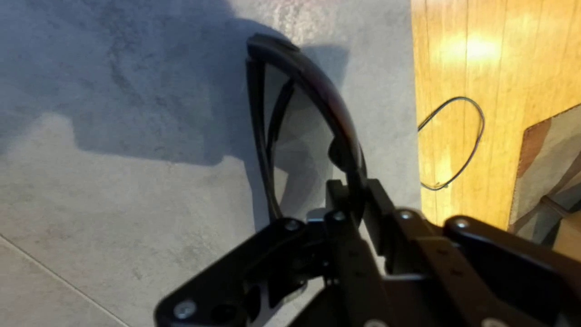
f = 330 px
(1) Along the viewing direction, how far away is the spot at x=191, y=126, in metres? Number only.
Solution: 0.156
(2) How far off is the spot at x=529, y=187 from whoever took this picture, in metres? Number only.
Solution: 1.701
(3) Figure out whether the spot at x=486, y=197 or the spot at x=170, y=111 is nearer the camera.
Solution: spot at x=170, y=111
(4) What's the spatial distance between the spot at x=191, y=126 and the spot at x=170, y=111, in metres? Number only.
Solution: 0.012
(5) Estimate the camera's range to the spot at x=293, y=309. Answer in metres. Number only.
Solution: 0.268
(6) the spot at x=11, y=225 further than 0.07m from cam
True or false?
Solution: True.
